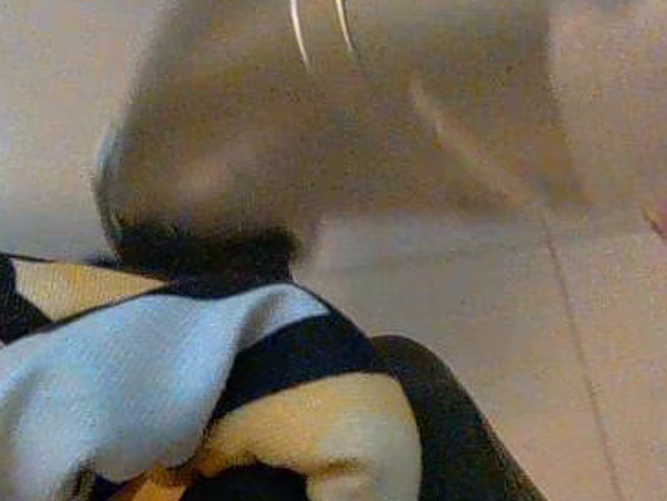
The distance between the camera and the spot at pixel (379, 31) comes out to 6 inches.
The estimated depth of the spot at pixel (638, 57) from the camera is 5 inches.
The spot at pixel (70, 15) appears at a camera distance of 26 inches.
